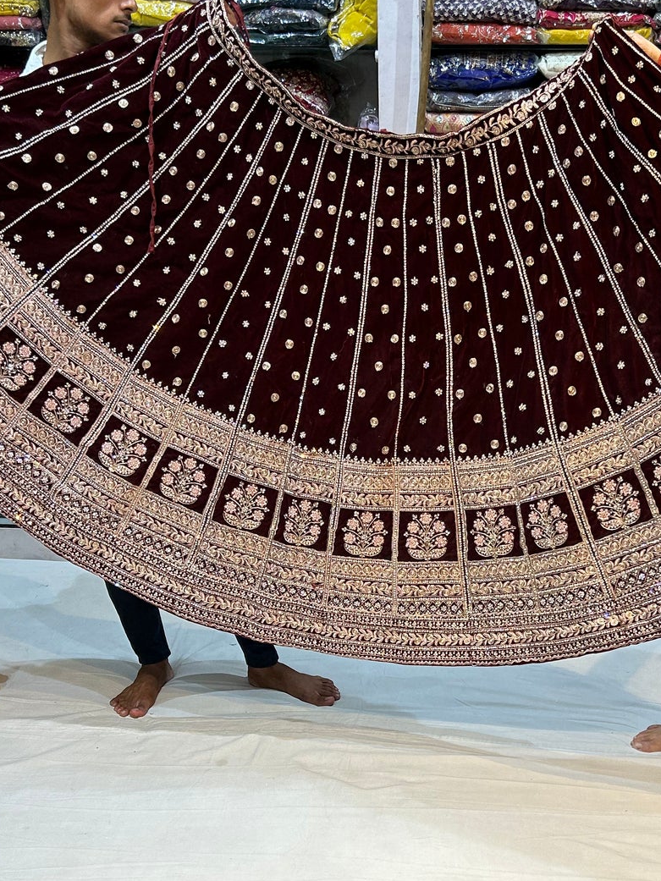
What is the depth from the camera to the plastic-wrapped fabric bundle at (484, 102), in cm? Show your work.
Edge pixels: (428, 97), (529, 92)
Real size across the line of sight ~ 26.5 cm
Size in pixels = sqrt((529 - 428)**2 + (97 - 92)**2) = 101 px
Focal length ~ 1150 px
Depth = focal length * real size / size in pixels = 1150 * 26.5 / 101 = 301.7 cm
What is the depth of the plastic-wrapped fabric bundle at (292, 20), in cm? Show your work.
Edge pixels: (243, 19), (328, 21)
Real size across the line of sight ~ 21.7 cm
Size in pixels = sqrt((328 - 243)**2 + (21 - 19)**2) = 85 px
Depth = focal length * real size / size in pixels = 1150 * 21.7 / 85 = 293.6 cm
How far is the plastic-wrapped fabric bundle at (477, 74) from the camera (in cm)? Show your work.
Edge pixels: (429, 73), (537, 70)
Real size across the line of sight ~ 28.1 cm
Size in pixels = sqrt((537 - 429)**2 + (73 - 70)**2) = 108 px
Depth = focal length * real size / size in pixels = 1150 * 28.1 / 108 = 299.2 cm
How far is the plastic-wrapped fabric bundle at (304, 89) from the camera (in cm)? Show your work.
Edge pixels: (274, 71), (334, 100)
Real size across the line of sight ~ 18.1 cm
Size in pixels = sqrt((334 - 274)**2 + (100 - 71)**2) = 67 px
Depth = focal length * real size / size in pixels = 1150 * 18.1 / 67 = 310.7 cm
